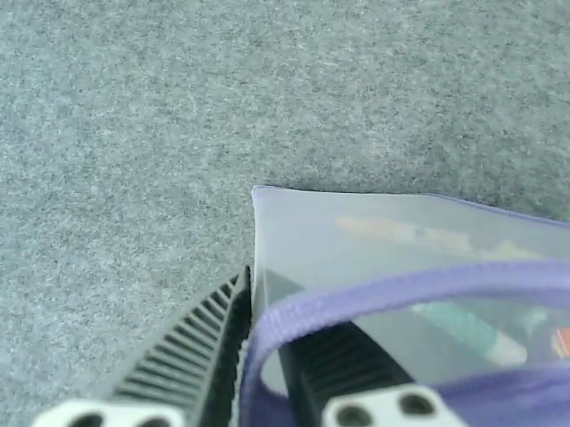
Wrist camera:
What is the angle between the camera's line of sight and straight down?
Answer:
approx. 12°
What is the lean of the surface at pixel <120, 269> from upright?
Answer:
approx. 90°
